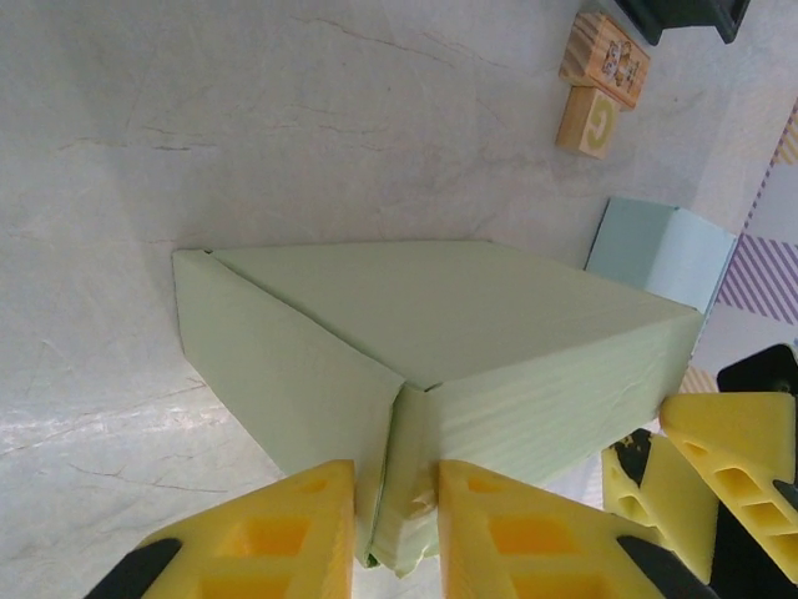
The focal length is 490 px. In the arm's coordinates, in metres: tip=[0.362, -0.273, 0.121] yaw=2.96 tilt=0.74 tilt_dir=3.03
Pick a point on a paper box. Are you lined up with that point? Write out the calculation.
Paper box: pixel (394, 358)
Where the gripper would land if it went straight down: (396, 486)
Error right in the image ~ 0.006 m
Error up in the image ~ 0.023 m
Image right, in the arm's axes = (cos(yaw), sin(yaw)) = (cos(2.96), sin(2.96)) = (-0.984, 0.181)
Image up, in the arm's axes = (-sin(yaw), cos(yaw)) = (-0.181, -0.984)
Move = error right * image right + error up * image up = 0.006 * (-0.984, 0.181) + 0.023 * (-0.181, -0.984) = (-0.010, -0.022) m
New position = tip + move = (0.362, -0.273) + (-0.010, -0.022) = (0.352, -0.295) m
Distance to move = sqrt((-0.010)**2 + (-0.022)**2) = 0.024 m
Lined up (within 0.02 m)? 0.024 >= 0.02, so no
